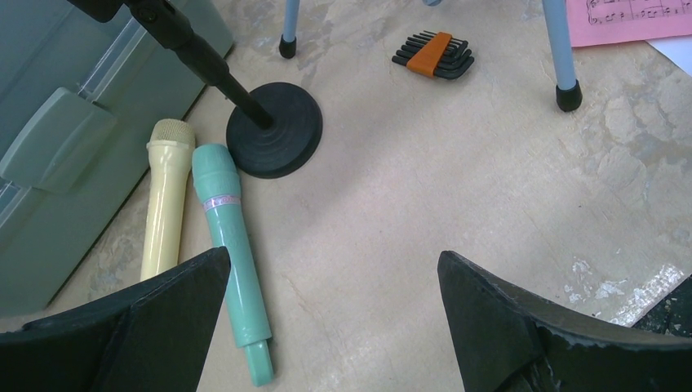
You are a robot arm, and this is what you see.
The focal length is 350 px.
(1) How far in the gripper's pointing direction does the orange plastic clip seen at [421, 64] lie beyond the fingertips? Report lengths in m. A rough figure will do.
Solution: 0.25 m.
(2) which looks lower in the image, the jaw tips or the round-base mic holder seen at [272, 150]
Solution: The jaw tips.
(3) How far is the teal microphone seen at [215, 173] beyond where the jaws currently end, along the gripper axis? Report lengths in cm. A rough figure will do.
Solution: 17 cm.
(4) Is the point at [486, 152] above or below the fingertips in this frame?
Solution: Above.
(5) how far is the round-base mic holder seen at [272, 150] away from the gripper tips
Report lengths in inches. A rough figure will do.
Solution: 9 in.
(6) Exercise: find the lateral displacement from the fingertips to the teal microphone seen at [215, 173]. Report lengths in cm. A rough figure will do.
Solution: 13 cm left.
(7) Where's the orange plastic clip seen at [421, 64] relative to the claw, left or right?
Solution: Right.
